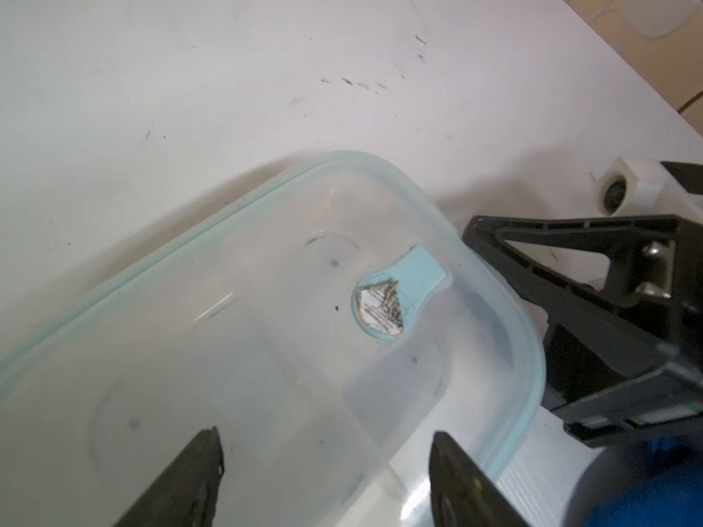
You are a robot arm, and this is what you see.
if the hand moves 50 millimetres straight ahead, does it still fall short of the lid

Yep.

By how much, and which way, is the lid off to the side of the gripper, in mm?

4 millimetres left.

